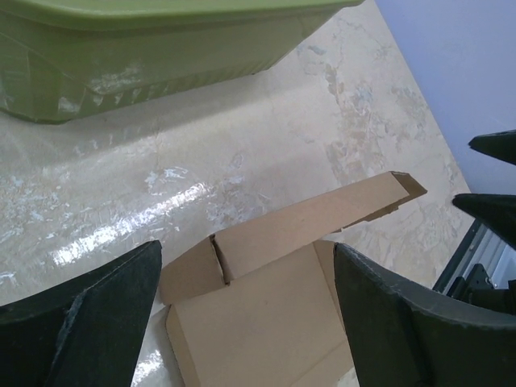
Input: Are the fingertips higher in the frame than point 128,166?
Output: no
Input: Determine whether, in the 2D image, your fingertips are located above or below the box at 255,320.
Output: above
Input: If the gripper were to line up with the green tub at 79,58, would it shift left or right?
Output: left
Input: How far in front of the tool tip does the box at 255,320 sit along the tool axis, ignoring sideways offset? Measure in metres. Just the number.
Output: 0.041
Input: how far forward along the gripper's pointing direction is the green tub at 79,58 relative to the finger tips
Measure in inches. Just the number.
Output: 3.9
